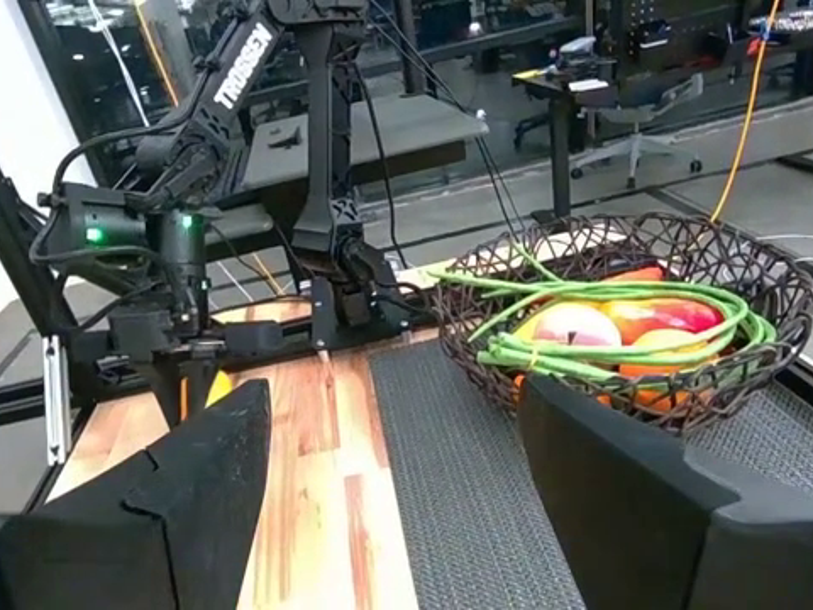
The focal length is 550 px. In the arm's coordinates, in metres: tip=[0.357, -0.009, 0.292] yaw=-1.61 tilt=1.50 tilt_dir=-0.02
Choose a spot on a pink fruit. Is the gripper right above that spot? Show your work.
Pink fruit: at (571, 324)
Going straight down, the gripper lands: below the picture
Offset right in the picture: about 0.153 m
Offset up in the picture: about 0.359 m
Picture right, in the arm's axes = (cos(yaw), sin(yaw)) = (cos(-1.61), sin(-1.61)) = (-0.039, -0.999)
Picture up, in the arm's axes = (-sin(yaw), cos(yaw)) = (0.999, -0.039)
Move = offset right * picture right + offset up * picture up = 0.153 * (-0.039, -0.999) + 0.359 * (0.999, -0.039) = (0.353, -0.167) m
Target = tip + move = (0.357, -0.009) + (0.353, -0.167) = (0.710, -0.176) m
Length of the move = sqrt(0.353^2 + (-0.167)^2) = 0.391 m
Lined up (within 0.02 m)? 0.391 >= 0.02, so no
